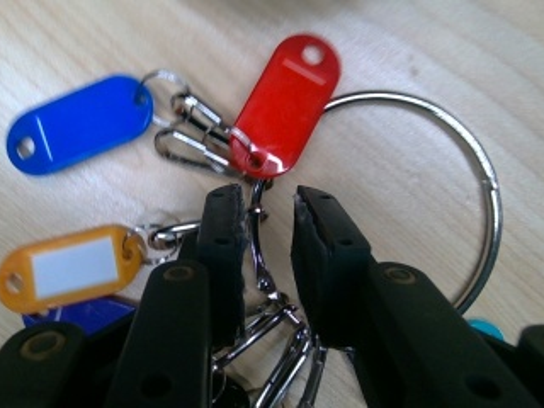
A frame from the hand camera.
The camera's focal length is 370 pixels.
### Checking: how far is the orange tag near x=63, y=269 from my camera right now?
11.4 cm

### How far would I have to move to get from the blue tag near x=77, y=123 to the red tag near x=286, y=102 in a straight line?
6.4 cm

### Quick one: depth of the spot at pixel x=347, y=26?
11.7 cm

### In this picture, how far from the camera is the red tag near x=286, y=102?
11.3 cm

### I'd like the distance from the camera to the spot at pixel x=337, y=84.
11.8 cm

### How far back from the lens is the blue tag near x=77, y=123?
10.8 cm

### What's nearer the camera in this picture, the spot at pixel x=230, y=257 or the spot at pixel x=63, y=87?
The spot at pixel x=230, y=257

